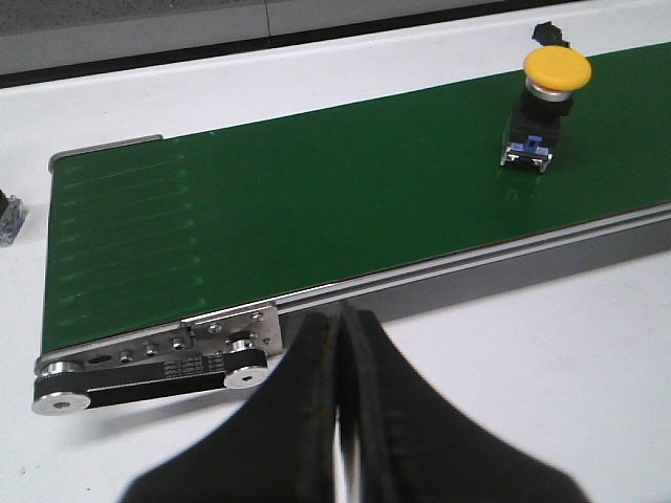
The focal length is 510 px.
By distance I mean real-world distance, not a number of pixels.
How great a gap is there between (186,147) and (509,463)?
34.6 cm

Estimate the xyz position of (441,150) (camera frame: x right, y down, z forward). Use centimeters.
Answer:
(7.5, -5.6, 36.7)

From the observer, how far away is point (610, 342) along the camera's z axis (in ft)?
1.161

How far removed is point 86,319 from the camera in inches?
11.49

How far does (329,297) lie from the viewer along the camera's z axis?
1.034ft

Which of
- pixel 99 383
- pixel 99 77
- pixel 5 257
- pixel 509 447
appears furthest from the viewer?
pixel 99 77

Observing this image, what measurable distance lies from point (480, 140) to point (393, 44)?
23.5cm

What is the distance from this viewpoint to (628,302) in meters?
0.371

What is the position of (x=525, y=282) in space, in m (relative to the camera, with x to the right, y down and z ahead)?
(0.140, 0.040, 0.383)

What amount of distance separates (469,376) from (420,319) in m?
0.050

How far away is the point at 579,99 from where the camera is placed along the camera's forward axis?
15.52 inches

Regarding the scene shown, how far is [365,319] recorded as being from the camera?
0.115 metres

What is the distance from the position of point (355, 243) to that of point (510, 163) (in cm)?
12.2

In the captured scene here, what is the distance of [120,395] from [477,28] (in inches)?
19.97

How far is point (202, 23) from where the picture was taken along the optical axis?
1.709ft

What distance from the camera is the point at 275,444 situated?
0.068 meters

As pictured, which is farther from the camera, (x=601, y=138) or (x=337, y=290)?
(x=601, y=138)

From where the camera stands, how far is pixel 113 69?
0.533 metres

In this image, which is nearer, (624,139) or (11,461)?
(11,461)

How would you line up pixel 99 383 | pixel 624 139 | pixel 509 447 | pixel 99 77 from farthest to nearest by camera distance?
pixel 99 77, pixel 624 139, pixel 99 383, pixel 509 447

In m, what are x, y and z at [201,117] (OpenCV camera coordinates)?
(-0.128, -0.105, 0.490)

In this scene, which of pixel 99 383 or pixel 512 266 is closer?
pixel 99 383

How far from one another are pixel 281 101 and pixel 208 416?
0.303 meters
